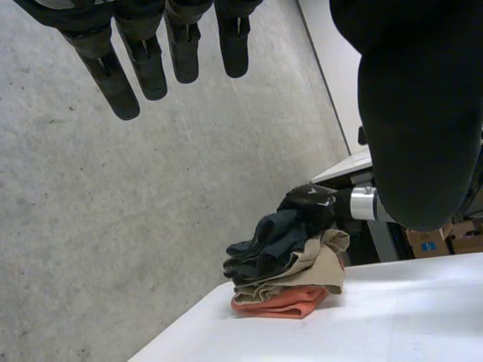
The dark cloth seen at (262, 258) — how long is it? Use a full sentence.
The actual length of the dark cloth seen at (262, 258) is close to 20 centimetres.
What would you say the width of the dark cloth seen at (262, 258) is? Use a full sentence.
Side to side, the width of the dark cloth seen at (262, 258) is about 9 centimetres.
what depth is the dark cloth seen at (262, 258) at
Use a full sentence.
The camera's distance to the dark cloth seen at (262, 258) comes out to 58 centimetres.
